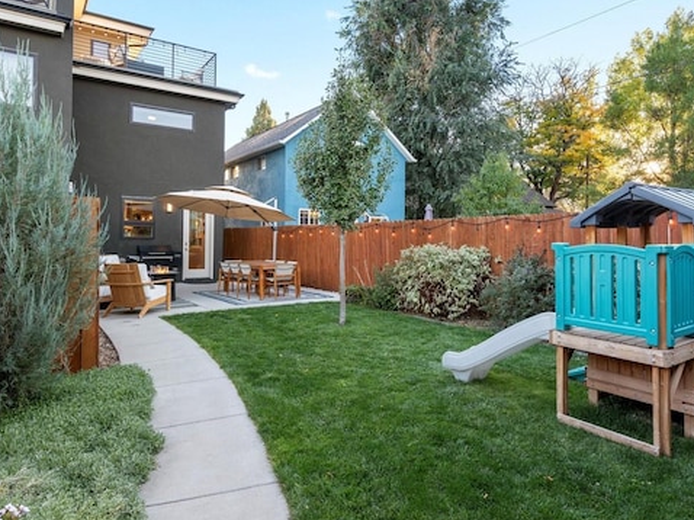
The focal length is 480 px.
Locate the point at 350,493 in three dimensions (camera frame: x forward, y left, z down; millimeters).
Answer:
(2754, -25, 1295)

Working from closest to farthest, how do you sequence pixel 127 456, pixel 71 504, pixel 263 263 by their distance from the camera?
pixel 71 504, pixel 127 456, pixel 263 263

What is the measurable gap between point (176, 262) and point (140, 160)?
9.97 feet

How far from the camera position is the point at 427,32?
789 inches

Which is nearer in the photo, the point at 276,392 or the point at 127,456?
the point at 127,456

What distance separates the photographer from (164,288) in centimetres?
915

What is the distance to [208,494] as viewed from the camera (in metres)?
2.87

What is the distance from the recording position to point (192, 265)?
1494 centimetres

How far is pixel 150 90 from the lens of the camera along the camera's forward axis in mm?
13581

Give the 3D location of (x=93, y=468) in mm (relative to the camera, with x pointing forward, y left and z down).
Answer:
(2913, 1463, 1199)

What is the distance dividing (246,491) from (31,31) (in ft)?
37.8

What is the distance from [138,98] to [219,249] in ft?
16.1

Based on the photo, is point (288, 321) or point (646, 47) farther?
point (646, 47)

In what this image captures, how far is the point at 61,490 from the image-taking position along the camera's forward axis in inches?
103

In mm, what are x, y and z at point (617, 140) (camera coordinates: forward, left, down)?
(23257, -13737, -6092)

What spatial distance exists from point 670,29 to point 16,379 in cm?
2645

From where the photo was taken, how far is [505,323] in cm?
694

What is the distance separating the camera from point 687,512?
97.4 inches

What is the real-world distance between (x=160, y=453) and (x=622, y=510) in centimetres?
286

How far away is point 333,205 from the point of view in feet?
24.6

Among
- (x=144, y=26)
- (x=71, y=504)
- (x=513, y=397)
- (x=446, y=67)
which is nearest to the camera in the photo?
(x=71, y=504)

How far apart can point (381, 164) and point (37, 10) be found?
27.4 ft

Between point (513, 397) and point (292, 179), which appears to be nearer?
point (513, 397)
